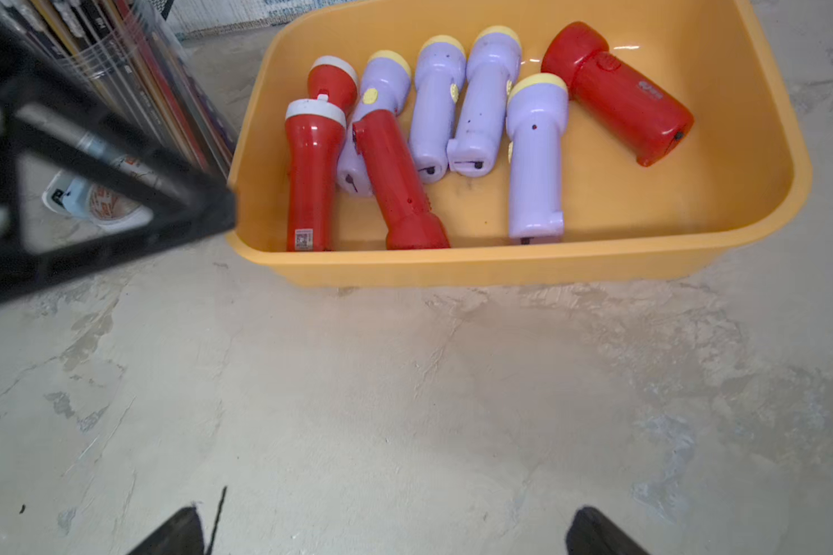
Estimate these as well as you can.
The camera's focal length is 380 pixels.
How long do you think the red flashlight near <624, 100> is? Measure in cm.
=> That's around 12.2 cm.
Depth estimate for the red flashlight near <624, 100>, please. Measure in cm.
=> It's 28.2 cm away.
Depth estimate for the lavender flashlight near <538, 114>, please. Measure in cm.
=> About 28.6 cm from the camera.
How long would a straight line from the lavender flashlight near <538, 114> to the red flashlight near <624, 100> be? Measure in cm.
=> Somewhere around 6.4 cm.
